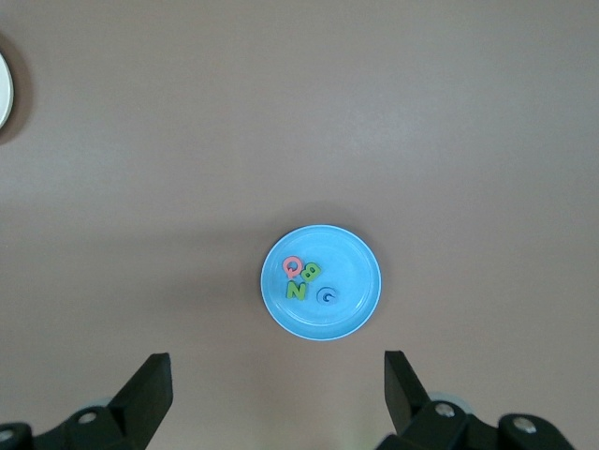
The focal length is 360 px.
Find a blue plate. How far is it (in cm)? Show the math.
Position in the image: (321, 272)
Opposite edges: (261, 282), (381, 282)
Size in the image = 381 - 261 = 120 px
Real size ~ 19.8 cm
Depth = focal length * real size / size in the image = 360 * 19.8 / 120 = 59.4 cm
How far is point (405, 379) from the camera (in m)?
0.122
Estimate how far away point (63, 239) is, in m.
0.638
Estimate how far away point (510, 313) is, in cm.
61.1
